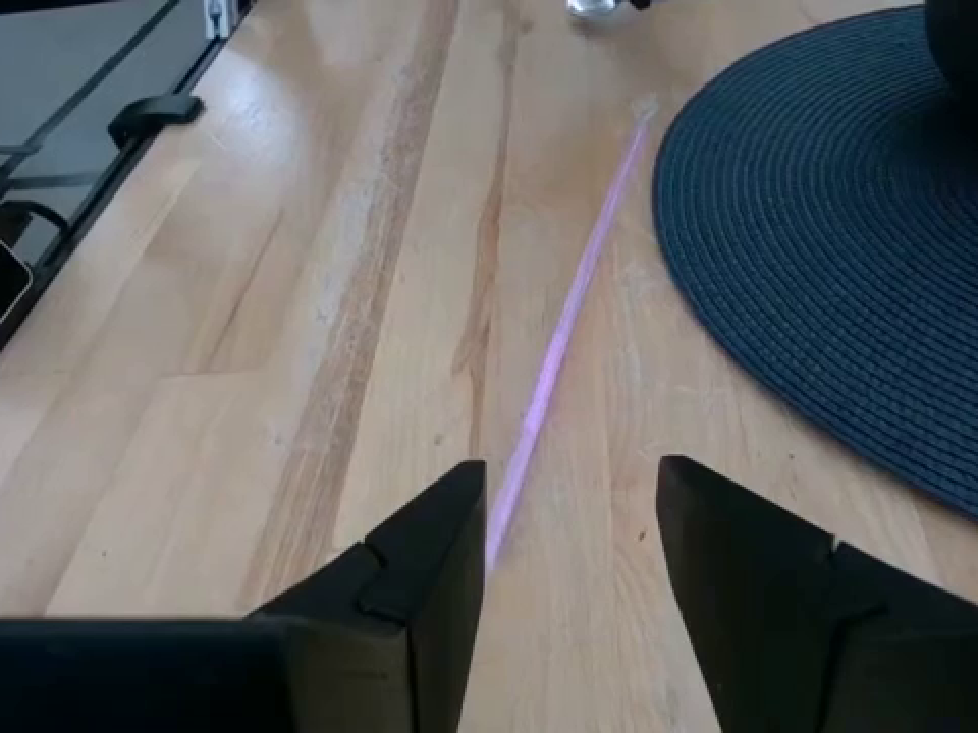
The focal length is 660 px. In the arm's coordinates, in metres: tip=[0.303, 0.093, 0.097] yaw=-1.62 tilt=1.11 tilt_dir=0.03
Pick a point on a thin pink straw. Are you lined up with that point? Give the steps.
Thin pink straw: at (506, 505)
Going straight down, the gripper lands at: (600, 682)
Gap right in the image ≈ -0.027 m
Gap up in the image ≈ 0.058 m
Image right, in the arm's axes = (cos(yaw), sin(yaw)) = (cos(-1.62), sin(-1.62)) = (-0.049, -0.999)
Image up, in the arm's axes = (-sin(yaw), cos(yaw)) = (0.999, -0.049)
Move = gap right · image right + gap up · image up = -0.027 · (-0.049, -0.999) + 0.058 · (0.999, -0.049) = (0.059, 0.024) m
Target = tip + move = (0.303, 0.093) + (0.059, 0.024) = (0.362, 0.117) m
Distance to move = √(0.059² + 0.024²) = 0.064 m
Lined up (within 0.02 m)? 0.064 ≥ 0.02, so no
